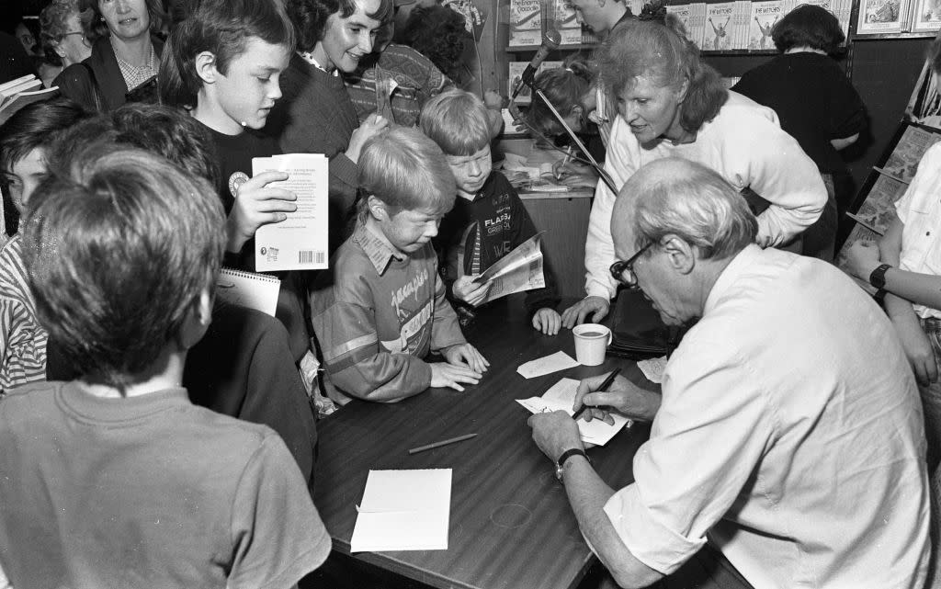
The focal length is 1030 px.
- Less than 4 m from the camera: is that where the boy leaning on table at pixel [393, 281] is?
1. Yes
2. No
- 1.
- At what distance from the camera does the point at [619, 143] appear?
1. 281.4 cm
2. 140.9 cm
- 1.
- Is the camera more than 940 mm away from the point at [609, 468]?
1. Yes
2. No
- 1.
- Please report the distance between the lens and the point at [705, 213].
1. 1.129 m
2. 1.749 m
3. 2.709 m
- 2.
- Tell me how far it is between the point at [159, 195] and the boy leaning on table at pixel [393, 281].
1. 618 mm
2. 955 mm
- 2.
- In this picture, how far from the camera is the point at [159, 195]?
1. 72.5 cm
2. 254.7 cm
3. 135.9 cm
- 3.
